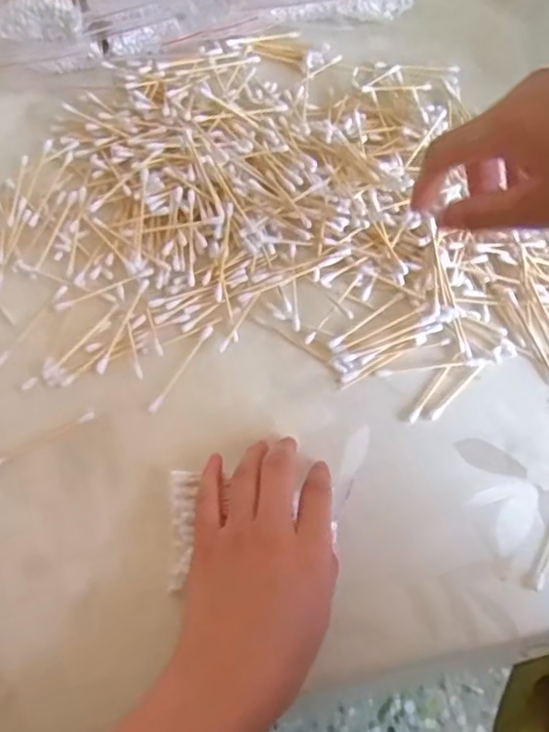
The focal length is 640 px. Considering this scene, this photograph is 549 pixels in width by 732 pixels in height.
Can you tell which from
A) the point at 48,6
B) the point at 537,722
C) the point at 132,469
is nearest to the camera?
the point at 132,469

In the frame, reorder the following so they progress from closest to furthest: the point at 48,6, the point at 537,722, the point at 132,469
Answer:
the point at 132,469 → the point at 48,6 → the point at 537,722

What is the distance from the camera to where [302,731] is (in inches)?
27.38

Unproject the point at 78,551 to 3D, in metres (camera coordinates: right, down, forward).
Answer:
(-0.111, 0.105, 0.363)

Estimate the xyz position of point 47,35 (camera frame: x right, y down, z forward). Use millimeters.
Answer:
(-168, -244, 453)

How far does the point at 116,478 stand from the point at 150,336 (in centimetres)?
9.0

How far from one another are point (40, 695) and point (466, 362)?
0.308 meters

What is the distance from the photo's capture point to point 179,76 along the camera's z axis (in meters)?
0.469

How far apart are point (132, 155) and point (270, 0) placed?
0.155 metres

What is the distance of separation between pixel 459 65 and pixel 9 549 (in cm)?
47.4

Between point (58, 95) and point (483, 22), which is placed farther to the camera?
point (483, 22)

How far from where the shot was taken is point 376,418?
0.398 metres

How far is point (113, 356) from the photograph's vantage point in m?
0.396

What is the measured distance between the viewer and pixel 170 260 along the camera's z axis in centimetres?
41.4

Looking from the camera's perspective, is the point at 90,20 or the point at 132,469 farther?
the point at 90,20

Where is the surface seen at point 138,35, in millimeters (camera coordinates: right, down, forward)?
(-104, -253, 471)

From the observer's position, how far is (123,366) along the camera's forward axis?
39.4 centimetres

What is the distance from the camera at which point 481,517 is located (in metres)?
0.383

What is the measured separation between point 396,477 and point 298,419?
68 mm

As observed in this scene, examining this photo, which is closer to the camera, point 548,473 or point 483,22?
point 548,473

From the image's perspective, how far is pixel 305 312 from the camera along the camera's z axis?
0.413 m

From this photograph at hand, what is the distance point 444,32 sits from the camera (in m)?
0.511

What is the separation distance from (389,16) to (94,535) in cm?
44.6
